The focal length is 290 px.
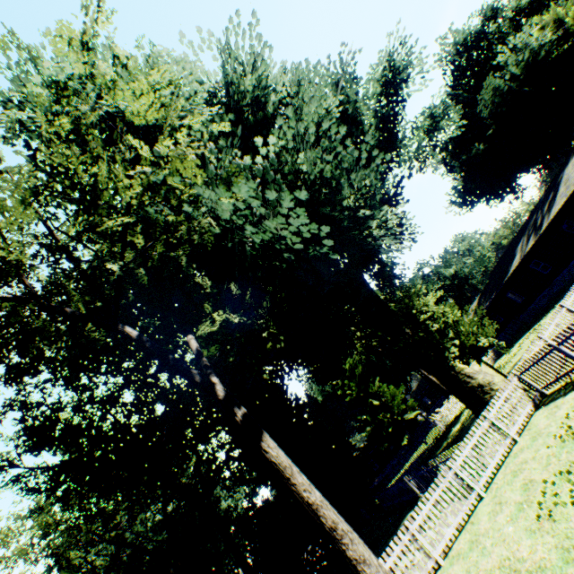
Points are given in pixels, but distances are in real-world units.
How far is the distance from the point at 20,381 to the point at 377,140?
99.3ft

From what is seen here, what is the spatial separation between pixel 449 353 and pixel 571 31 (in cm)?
3266

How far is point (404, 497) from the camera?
20.0 m

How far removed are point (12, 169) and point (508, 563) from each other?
52.5ft

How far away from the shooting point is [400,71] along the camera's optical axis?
2612cm

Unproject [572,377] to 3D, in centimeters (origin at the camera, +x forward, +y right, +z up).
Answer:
(1034, 1030, -325)

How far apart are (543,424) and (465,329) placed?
20.3 feet

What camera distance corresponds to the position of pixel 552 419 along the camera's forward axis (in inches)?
366

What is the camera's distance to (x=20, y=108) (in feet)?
45.9

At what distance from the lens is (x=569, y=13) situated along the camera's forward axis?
2462 cm

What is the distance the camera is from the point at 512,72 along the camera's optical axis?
1209 inches

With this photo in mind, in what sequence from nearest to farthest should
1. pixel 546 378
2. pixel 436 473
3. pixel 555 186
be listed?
1. pixel 546 378
2. pixel 436 473
3. pixel 555 186

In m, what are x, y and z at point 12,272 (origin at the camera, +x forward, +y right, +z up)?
(7.80, -7.47, 0.40)

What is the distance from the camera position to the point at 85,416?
531 inches

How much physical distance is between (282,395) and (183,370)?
22.0 metres

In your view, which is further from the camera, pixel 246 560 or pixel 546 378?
pixel 246 560

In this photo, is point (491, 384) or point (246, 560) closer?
point (246, 560)

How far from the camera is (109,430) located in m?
13.3

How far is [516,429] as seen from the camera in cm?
1072

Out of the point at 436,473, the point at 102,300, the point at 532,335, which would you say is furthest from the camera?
the point at 532,335

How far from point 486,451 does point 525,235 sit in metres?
29.7

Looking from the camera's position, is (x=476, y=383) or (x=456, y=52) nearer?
(x=476, y=383)

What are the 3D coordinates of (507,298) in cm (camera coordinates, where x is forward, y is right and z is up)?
(3409, 2616, -133)
